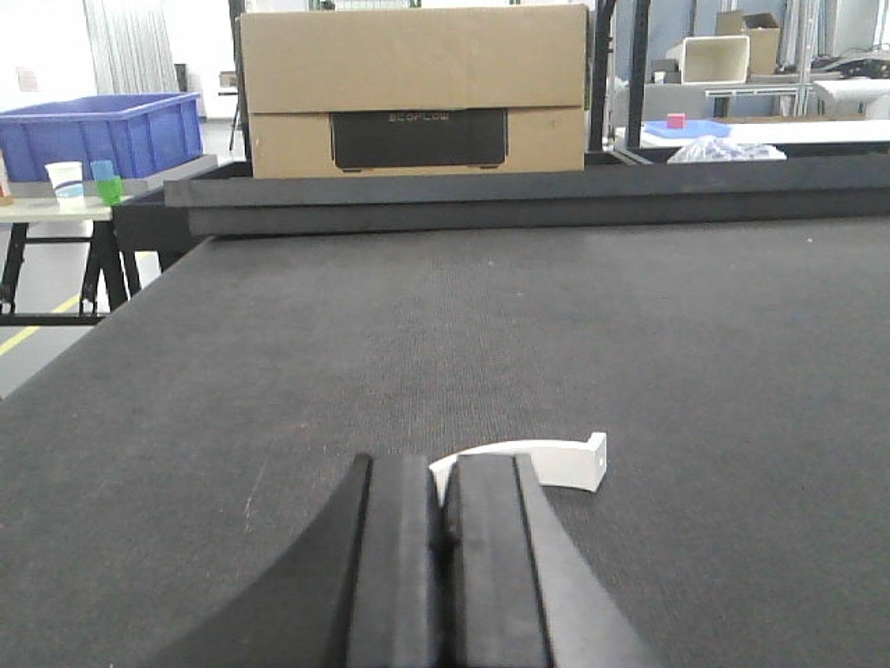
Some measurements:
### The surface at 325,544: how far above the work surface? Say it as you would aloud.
Seventeen centimetres.

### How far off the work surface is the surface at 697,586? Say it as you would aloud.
Zero centimetres.

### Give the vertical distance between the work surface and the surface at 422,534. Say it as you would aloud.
Eighteen centimetres.

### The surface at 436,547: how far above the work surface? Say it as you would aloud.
Seventeen centimetres.

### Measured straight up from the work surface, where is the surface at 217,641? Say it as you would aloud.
Eighteen centimetres.

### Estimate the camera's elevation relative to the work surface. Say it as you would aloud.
Twenty-three centimetres.

